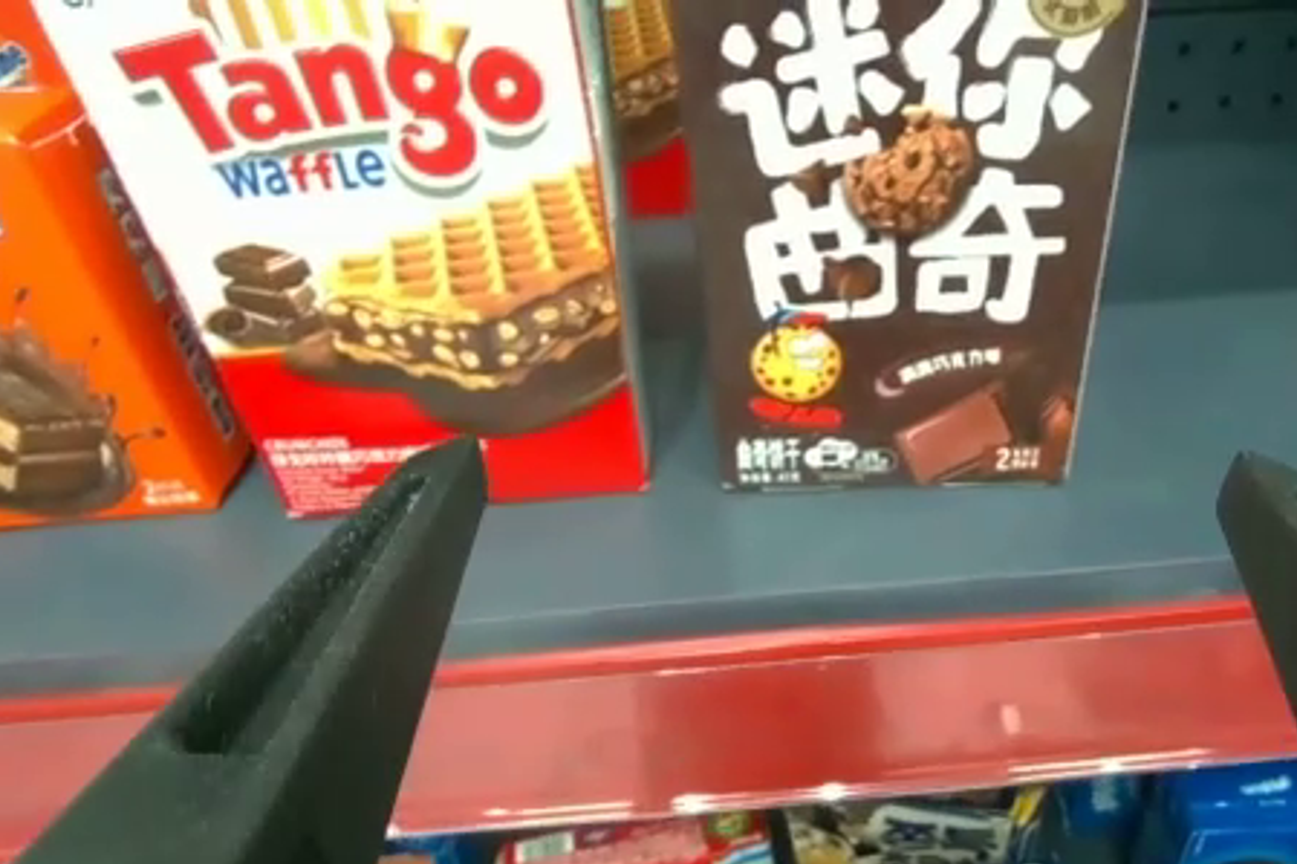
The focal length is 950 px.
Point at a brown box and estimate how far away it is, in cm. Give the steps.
Pixel: (902, 125)
Opposite edges: (700, 244), (1104, 244)
Size in the image = 1104 - 700 = 404 px
Physical size ≈ 8.6 cm
Distance = focal length * physical size / size in the image = 950 * 8.6 / 404 = 20.2 cm
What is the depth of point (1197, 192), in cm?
38.3
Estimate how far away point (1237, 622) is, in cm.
20.5
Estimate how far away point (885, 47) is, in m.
0.18
